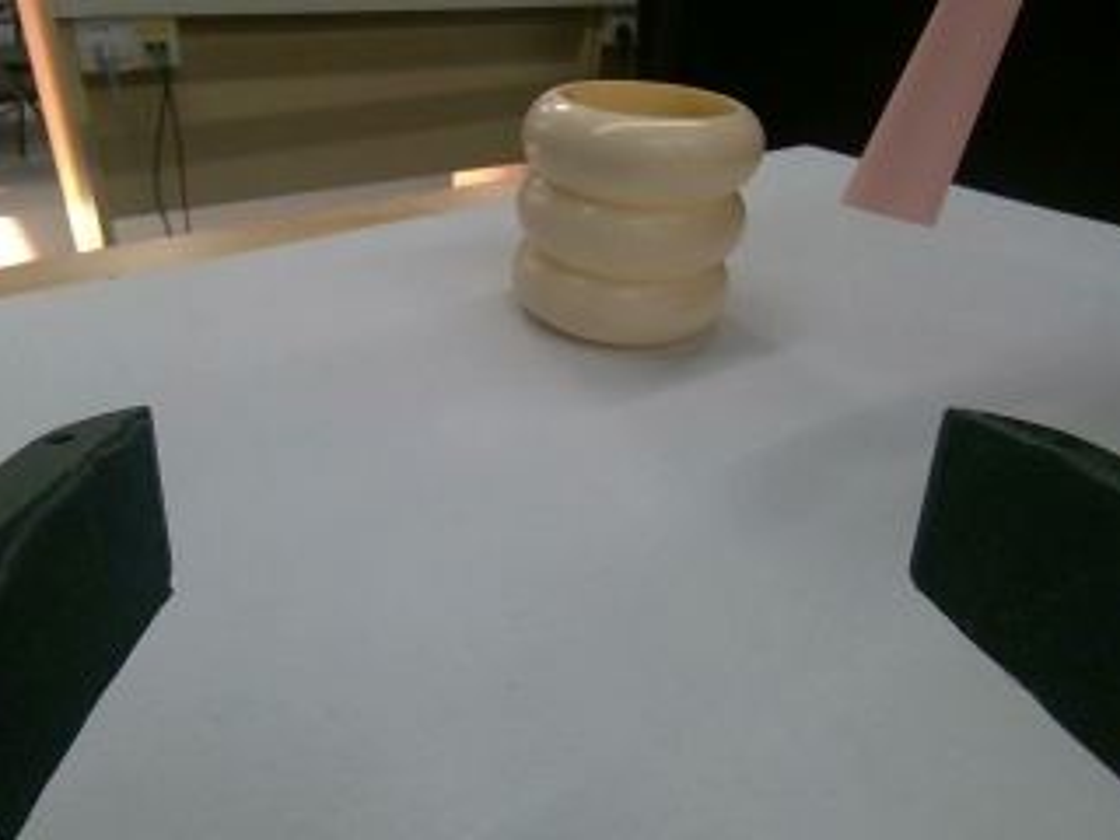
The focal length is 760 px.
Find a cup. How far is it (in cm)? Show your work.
Pixel: (635, 211)
Edges: (520, 205), (744, 222)
Size in pixels = √((744 - 520)² + (222 - 205)²) = 225 px
True size ≈ 9.7 cm
Distance from the camera = focal length × true size / size in pixels = 760 × 9.7 / 225 = 32.8 cm
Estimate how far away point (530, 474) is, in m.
0.268
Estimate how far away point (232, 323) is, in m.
0.356
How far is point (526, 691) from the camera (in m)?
0.193
